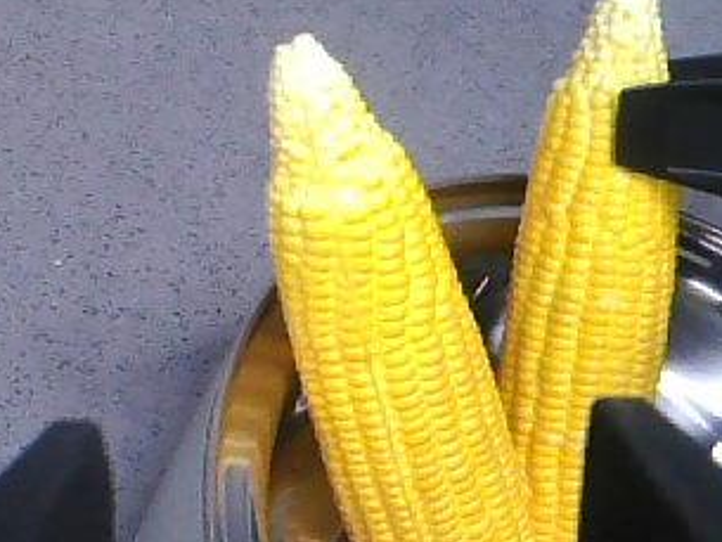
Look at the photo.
far object pixel (x=498, y=192) vs pixel (x=647, y=526): Pixel (x=498, y=192).
far object pixel (x=181, y=20) vs pixel (x=375, y=294): Pixel (x=181, y=20).
far object pixel (x=164, y=368) vs pixel (x=543, y=100): Pixel (x=543, y=100).
measured distance pixel (x=498, y=192) to pixel (x=391, y=8): 311 mm.
lens-to-pixel (x=391, y=8) distance: 649 mm.
distance pixel (x=164, y=368) to pixel (x=375, y=294): 194 mm.
